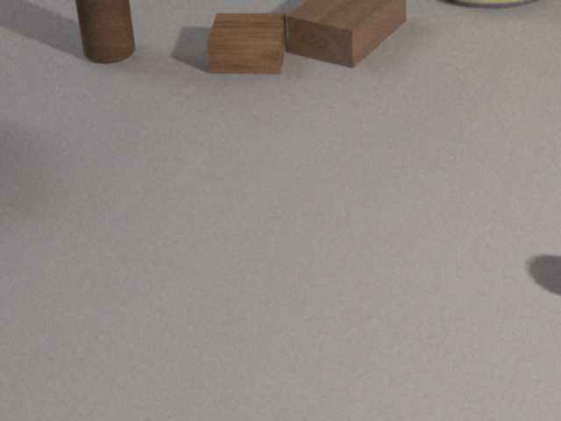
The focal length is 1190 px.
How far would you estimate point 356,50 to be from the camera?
529mm

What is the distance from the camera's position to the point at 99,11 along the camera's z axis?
530 mm

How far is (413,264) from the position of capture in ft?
1.354

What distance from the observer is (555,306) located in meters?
0.390

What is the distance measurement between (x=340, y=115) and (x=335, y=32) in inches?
1.88

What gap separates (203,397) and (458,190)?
0.140 metres

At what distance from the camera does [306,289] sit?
0.404 m

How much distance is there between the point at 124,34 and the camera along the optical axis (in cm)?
54.1

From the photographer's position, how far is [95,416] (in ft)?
1.181

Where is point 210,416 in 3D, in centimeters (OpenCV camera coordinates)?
(-2.1, 6.2, 35.7)

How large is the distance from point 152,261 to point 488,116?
0.160 meters

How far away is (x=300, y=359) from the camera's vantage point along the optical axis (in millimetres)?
376

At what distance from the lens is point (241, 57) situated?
0.527 metres

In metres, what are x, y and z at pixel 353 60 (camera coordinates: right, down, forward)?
(0.033, -0.067, 0.530)

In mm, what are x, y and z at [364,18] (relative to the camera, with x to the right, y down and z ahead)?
(37, -85, 530)
